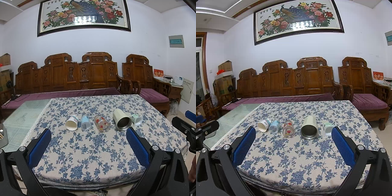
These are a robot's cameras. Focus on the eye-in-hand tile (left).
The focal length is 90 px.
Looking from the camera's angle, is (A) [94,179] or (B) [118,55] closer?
(A) [94,179]

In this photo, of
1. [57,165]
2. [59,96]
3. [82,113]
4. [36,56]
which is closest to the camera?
[57,165]

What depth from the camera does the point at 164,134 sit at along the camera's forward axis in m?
0.43

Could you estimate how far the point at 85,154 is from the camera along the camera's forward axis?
0.35m

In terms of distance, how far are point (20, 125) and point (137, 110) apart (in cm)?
92.4

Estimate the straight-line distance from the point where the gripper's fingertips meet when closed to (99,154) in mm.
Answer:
301

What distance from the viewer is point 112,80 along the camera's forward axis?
5.275 feet

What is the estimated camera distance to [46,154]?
0.32 metres

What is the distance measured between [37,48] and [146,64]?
2.16 m

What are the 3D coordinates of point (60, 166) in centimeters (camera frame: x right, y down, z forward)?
(-14.5, 27.6, 27.5)

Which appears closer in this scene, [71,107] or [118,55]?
[71,107]

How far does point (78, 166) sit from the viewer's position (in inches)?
11.27

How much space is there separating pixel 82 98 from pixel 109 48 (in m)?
1.13

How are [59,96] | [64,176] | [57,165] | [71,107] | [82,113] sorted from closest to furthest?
[64,176], [57,165], [82,113], [71,107], [59,96]

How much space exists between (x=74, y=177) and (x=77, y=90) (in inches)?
56.02

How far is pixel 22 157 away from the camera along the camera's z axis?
4.4 cm

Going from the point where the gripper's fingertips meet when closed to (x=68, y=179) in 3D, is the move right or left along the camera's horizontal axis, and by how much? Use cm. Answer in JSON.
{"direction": "left", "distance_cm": 8.6}

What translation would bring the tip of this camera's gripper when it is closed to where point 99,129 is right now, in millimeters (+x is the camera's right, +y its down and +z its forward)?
(24, 137, 378)

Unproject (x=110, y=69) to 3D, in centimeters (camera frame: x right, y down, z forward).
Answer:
(22.5, -49.5, 158.5)

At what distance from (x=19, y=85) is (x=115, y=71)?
2.00 m

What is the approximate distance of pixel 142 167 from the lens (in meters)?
0.27

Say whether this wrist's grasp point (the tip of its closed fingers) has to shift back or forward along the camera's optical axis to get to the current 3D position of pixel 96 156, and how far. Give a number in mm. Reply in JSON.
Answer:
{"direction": "forward", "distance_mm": 209}

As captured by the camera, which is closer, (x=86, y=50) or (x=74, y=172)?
(x=74, y=172)

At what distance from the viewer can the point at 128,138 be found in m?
0.11

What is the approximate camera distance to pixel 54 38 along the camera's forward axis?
1.32 meters

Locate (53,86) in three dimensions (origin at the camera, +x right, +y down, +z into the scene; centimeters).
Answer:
(-78.8, -22.0, 152.0)

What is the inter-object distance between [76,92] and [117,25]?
149.2cm
